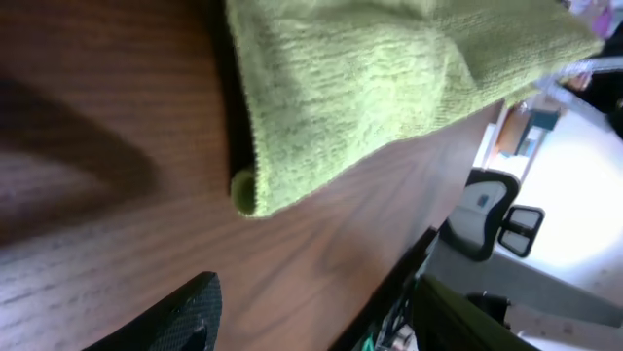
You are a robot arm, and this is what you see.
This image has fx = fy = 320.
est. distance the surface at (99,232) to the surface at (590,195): 144.5 inches
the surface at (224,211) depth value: 5.4 inches
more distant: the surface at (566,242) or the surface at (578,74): the surface at (566,242)
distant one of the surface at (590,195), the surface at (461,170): the surface at (590,195)
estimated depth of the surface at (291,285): 8.5 inches
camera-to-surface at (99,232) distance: 3.7 inches
